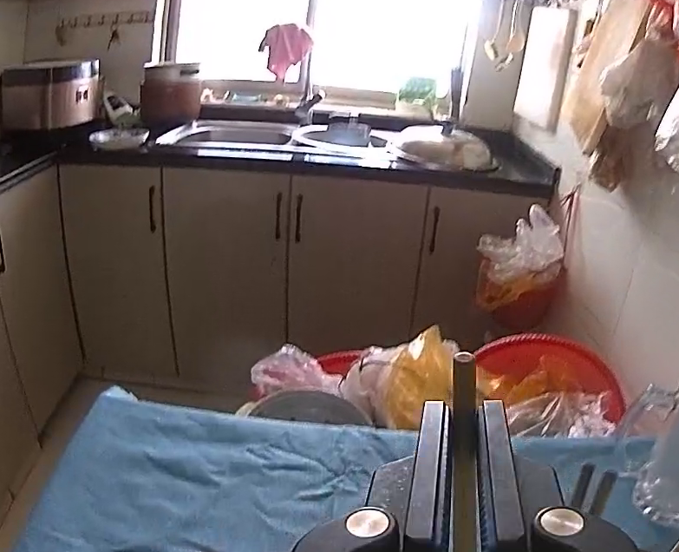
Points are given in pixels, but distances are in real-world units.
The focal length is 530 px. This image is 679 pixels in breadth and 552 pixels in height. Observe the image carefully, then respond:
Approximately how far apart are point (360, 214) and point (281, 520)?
3.498ft

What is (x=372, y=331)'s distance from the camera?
158.3 centimetres

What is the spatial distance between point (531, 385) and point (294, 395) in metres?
0.43

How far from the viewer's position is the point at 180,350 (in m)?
1.66

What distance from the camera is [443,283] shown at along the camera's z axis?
150.0cm

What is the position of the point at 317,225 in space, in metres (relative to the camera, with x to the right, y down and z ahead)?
(-0.061, -0.137, 1.458)

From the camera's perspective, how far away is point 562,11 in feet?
4.25

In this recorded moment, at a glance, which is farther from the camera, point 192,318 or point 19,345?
point 192,318

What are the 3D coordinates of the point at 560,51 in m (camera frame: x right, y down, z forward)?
(0.593, -0.640, 1.311)

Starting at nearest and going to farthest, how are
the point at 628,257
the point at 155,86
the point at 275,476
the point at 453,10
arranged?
1. the point at 275,476
2. the point at 628,257
3. the point at 155,86
4. the point at 453,10

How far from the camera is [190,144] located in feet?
4.82

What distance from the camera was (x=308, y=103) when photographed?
171.4 cm

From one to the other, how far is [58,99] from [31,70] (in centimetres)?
13.1

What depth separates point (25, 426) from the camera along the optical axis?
1.31 m

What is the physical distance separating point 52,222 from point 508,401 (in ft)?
4.42

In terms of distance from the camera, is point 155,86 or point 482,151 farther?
point 155,86

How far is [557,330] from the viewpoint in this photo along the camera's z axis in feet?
4.17

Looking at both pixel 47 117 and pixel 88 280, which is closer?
pixel 47 117

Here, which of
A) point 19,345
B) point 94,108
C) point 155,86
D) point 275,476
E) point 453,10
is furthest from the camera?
point 453,10

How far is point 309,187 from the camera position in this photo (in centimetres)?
141.8

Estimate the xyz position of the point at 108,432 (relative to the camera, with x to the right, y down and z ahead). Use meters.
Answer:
(-0.260, 0.165, 0.530)

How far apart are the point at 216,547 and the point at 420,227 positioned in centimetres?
113.8

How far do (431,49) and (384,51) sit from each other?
0.17m
